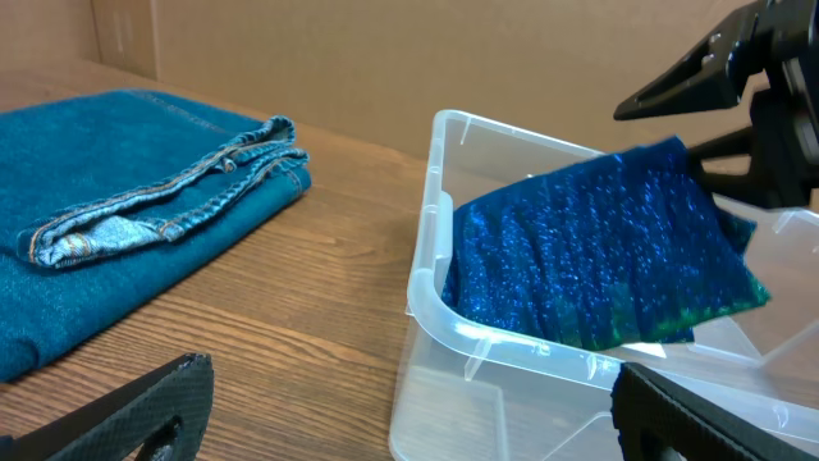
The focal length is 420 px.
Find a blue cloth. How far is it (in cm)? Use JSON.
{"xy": [598, 249], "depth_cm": 26.8}
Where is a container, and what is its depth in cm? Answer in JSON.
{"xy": [502, 392], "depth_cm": 17.9}
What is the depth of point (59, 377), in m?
0.234
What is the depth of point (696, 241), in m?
0.256
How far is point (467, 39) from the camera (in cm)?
53.8
